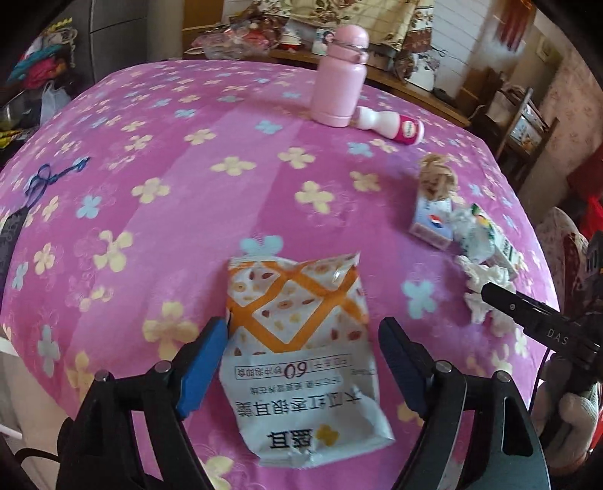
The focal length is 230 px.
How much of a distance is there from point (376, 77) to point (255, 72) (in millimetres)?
945

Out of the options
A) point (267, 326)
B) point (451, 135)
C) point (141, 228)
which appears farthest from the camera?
point (451, 135)

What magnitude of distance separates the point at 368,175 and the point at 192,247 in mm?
206

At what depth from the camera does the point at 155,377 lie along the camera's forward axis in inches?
2.51

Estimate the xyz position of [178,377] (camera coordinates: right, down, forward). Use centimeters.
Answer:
(-4.4, 4.2, 6.6)

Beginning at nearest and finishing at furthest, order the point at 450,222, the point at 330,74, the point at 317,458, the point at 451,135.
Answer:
the point at 317,458 < the point at 450,222 < the point at 330,74 < the point at 451,135

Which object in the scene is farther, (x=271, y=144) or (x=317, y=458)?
(x=271, y=144)

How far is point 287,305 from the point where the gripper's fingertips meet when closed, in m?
0.011

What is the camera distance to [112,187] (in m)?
0.182

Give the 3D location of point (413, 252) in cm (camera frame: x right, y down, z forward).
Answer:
(10.7, -0.6, 20.3)

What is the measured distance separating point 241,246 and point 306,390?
0.371 ft

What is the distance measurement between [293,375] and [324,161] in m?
0.226

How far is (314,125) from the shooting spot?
301mm

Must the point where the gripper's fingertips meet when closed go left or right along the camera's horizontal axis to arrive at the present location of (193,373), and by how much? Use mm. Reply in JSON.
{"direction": "left", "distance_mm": 40}

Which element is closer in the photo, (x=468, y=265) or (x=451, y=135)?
(x=468, y=265)

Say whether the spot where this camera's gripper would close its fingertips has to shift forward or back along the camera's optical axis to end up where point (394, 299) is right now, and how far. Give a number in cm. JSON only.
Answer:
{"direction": "forward", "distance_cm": 4.1}

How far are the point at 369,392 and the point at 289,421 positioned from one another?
1.75 inches

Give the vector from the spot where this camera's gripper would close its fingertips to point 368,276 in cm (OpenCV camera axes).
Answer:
(5.4, -2.1, 4.9)

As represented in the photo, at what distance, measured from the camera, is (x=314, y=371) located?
0.111 meters

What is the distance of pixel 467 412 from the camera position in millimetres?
126

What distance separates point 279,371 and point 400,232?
17.2 cm

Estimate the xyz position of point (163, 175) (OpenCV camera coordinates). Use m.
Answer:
(-0.144, -0.088, 0.200)

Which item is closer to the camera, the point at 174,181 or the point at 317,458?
the point at 317,458

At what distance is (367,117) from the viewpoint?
29.8 cm

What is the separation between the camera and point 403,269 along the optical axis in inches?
7.46

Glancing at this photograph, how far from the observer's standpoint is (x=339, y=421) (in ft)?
0.312

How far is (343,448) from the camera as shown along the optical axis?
0.086 meters
